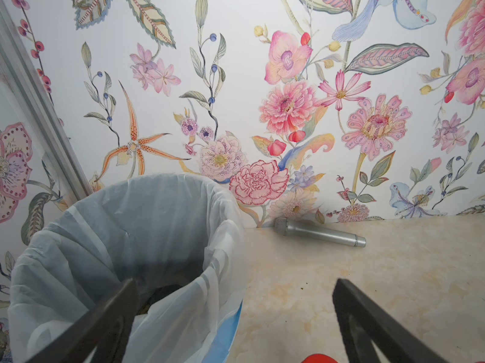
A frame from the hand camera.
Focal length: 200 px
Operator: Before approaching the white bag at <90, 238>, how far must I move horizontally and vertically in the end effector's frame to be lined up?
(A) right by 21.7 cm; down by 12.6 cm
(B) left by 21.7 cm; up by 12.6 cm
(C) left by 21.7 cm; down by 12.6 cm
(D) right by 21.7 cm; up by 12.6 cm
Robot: (C)
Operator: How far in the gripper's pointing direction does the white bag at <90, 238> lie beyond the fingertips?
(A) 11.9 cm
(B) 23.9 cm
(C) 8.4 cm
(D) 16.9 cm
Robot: (D)
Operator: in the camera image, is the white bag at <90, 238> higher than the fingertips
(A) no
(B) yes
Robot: (B)
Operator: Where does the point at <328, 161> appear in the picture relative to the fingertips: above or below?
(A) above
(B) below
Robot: (A)
